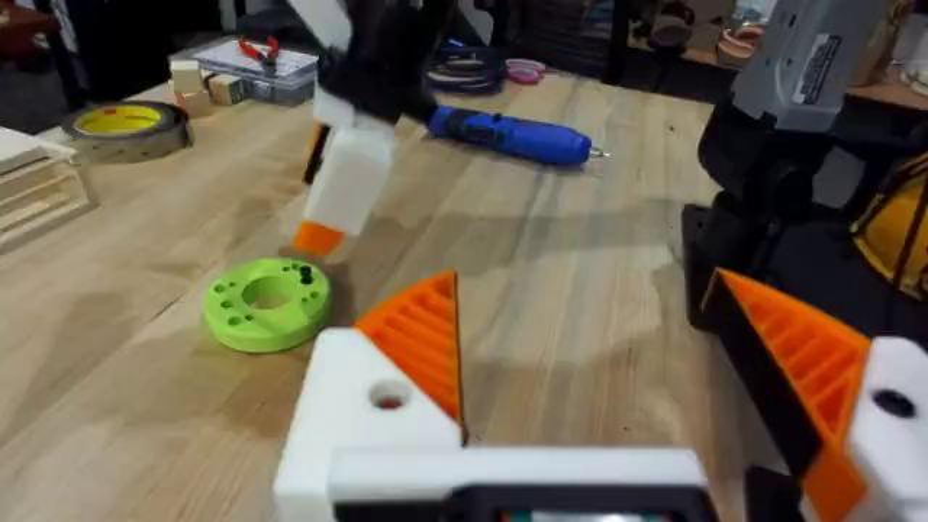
Width across the lime-green disc located at 268,297, please. I need it in mm. Reply in plain English.
Answer:
The width across the lime-green disc located at 268,297 works out to 84 millimeters.
Of the tape roll located at 131,131 and the lime-green disc located at 268,297, which is a longer way from the camera? Reply in plain English.
Answer:
Of the pair the tape roll located at 131,131 and the lime-green disc located at 268,297, the one farther out is the tape roll.
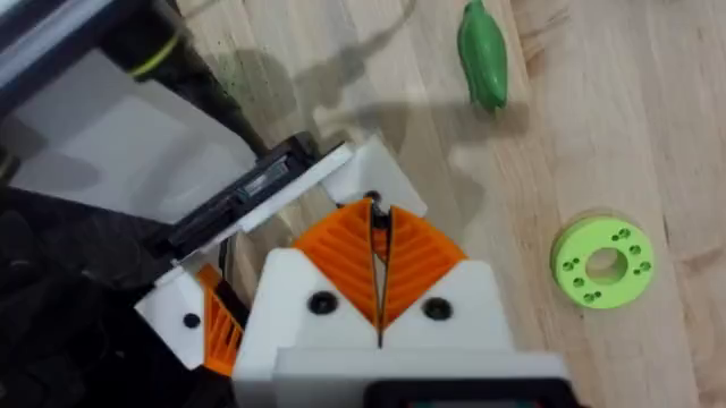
Of the lime-green disc located at 601,234 and the small dark screw located at 323,300, which is a longer way from the camera? Reply in plain English.
Answer:
Of the pair the lime-green disc located at 601,234 and the small dark screw located at 323,300, the one farther out is the lime-green disc.
